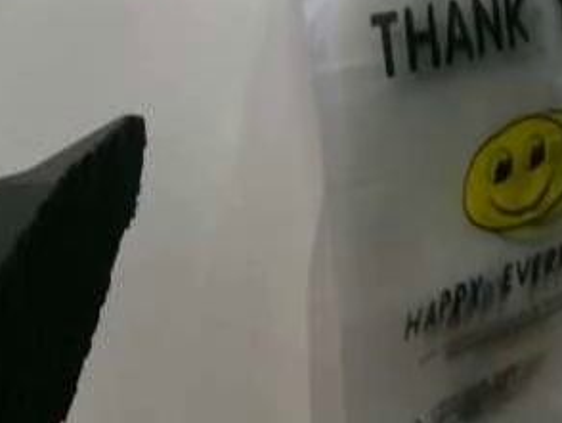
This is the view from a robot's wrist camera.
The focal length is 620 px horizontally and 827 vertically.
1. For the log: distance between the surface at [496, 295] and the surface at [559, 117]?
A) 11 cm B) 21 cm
A
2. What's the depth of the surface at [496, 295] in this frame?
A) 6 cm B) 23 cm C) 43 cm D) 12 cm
C
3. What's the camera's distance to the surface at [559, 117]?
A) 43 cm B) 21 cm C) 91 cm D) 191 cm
A
